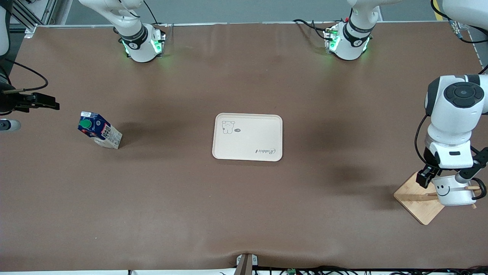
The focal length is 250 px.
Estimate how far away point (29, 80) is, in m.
1.258
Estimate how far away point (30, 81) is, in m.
1.258
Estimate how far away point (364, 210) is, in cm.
101.5
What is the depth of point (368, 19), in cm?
102.8
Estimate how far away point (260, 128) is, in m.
1.143
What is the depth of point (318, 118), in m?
1.160
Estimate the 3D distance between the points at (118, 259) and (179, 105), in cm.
68.5
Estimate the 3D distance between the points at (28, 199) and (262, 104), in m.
1.082
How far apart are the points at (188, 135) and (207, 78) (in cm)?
30.8
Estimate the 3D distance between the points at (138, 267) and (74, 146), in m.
0.609
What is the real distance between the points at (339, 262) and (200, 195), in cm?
59.5
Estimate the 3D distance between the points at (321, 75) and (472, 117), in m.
0.752
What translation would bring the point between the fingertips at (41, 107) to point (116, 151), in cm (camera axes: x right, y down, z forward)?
3.3, 15.2, 37.3
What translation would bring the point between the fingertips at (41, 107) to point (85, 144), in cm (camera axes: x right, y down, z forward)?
-11.1, 12.1, 38.6
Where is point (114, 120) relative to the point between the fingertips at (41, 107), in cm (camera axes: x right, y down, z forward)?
-0.9, 0.6, 43.4
